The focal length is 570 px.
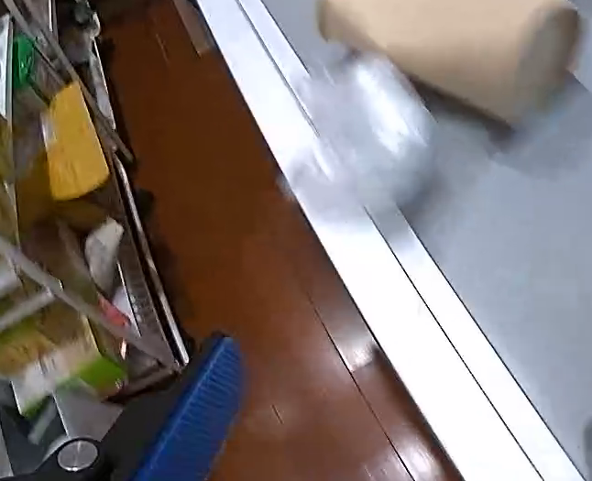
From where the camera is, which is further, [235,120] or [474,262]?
[235,120]

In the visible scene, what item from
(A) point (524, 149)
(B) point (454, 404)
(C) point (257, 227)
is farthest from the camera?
(C) point (257, 227)

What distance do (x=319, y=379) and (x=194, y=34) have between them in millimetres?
907

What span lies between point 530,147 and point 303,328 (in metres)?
0.78

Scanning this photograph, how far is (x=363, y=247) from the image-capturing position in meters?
0.18

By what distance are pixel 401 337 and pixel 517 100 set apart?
0.10 m

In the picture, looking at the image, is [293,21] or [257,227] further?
[257,227]

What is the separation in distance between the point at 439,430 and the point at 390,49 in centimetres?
13.4

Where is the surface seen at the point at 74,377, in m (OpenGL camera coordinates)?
(-0.281, -0.169, -0.650)

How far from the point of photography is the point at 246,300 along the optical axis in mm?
998

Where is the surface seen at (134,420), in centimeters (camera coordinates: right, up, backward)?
(-2.8, -3.0, -8.8)

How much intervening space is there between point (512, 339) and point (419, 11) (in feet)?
0.40

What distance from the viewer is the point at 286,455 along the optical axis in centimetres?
86.1

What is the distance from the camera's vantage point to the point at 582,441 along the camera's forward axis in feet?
0.49

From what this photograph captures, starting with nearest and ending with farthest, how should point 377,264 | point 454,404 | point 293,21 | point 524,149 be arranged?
1. point 454,404
2. point 377,264
3. point 524,149
4. point 293,21

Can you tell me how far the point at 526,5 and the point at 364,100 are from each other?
6.5cm

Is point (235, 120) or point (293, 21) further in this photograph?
point (235, 120)

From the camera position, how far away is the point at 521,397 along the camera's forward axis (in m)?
0.16

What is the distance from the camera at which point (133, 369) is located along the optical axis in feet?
2.57

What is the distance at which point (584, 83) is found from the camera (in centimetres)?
20.7

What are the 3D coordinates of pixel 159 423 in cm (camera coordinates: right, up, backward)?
(-2.3, -2.9, -8.6)

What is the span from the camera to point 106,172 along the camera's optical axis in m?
0.77

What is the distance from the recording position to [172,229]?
43.51 inches
